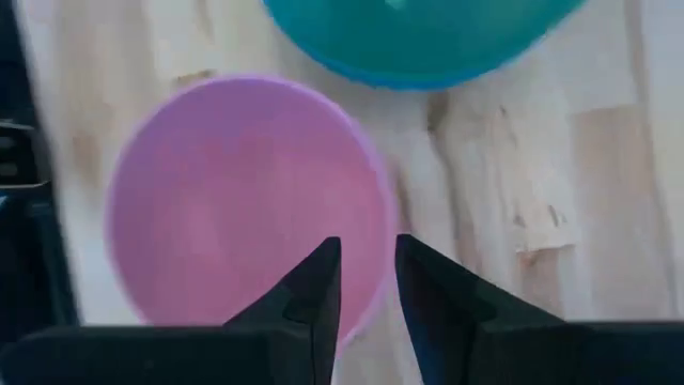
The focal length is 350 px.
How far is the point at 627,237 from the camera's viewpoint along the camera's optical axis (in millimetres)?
219

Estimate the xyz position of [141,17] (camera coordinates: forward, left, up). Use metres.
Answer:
(0.244, 0.143, 0.125)

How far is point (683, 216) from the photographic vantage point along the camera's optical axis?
0.705 feet

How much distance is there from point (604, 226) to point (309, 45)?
8.39 inches

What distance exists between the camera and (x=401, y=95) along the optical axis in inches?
9.00

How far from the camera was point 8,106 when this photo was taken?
247 millimetres

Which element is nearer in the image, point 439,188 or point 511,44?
point 511,44

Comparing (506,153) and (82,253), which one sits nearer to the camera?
(506,153)

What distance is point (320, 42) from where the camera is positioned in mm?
165

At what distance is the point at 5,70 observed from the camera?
0.823 feet

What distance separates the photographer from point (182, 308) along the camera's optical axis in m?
0.197

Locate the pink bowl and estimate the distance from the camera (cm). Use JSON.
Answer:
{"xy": [241, 198], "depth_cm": 22.9}

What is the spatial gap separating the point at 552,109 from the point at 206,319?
0.251 m

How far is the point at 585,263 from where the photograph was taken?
222 mm

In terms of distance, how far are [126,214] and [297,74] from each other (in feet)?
0.444

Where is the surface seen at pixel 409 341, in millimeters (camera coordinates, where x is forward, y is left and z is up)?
(236, -46, -101)

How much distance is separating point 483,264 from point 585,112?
0.116 meters

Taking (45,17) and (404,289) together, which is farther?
(45,17)
